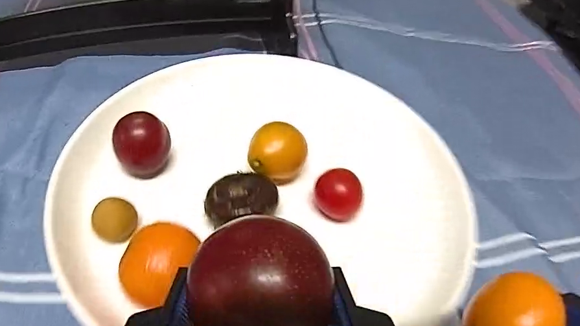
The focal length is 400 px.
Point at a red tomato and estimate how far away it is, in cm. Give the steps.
Location: (337, 188)
Edges: (338, 168), (338, 221)
Apparent span = 221 - 168 = 53 px
Actual span ~ 3.1 cm
Distance from the camera = focal length * actual span / apparent span = 400 * 3.1 / 53 = 23.4 cm
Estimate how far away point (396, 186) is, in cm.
26.2
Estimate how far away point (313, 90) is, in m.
0.306
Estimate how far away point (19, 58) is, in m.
0.344
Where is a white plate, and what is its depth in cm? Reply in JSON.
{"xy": [406, 253], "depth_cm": 22.9}
